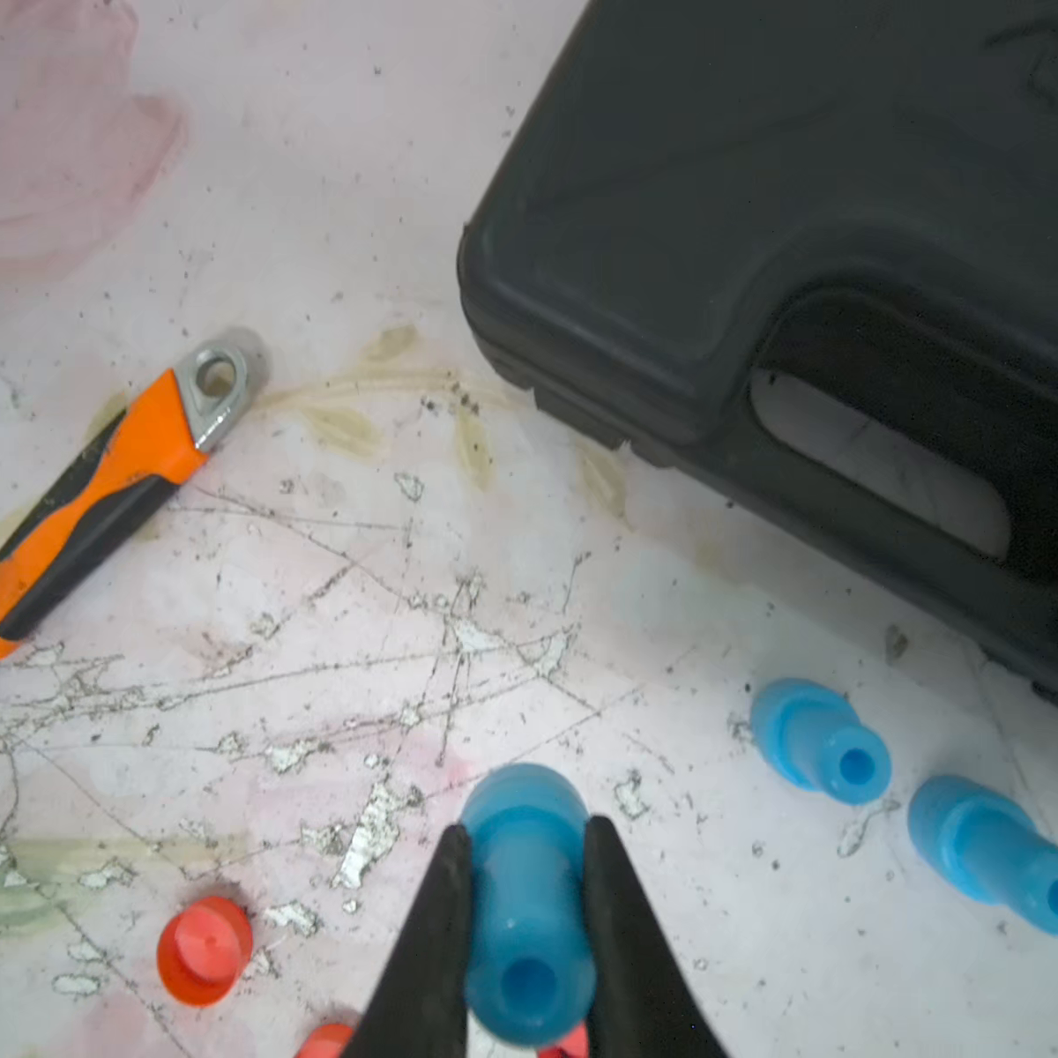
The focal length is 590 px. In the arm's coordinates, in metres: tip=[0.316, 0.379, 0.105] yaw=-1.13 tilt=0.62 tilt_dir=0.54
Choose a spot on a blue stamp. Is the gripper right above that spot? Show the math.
Blue stamp: pixel (526, 915)
Where the gripper would land: (522, 854)
Error right in the image ≈ 0.002 m
Error up in the image ≈ -0.001 m
Image right, in the arm's axes = (cos(yaw), sin(yaw)) = (cos(-1.13), sin(-1.13)) = (0.427, -0.904)
Image up, in the arm's axes = (-sin(yaw), cos(yaw)) = (0.904, 0.427)
Move = error right * image right + error up * image up = 0.002 * (0.427, -0.904) + (-0.001) * (0.904, 0.427) = (0.000, -0.002) m
Target = tip + move = (0.316, 0.379) + (0.000, -0.002) = (0.316, 0.377) m
Distance to move = sqrt(0.000^2 + (-0.002)^2) = 0.002 m
Lined up (within 0.02 m)? 0.002 < 0.02, so yes
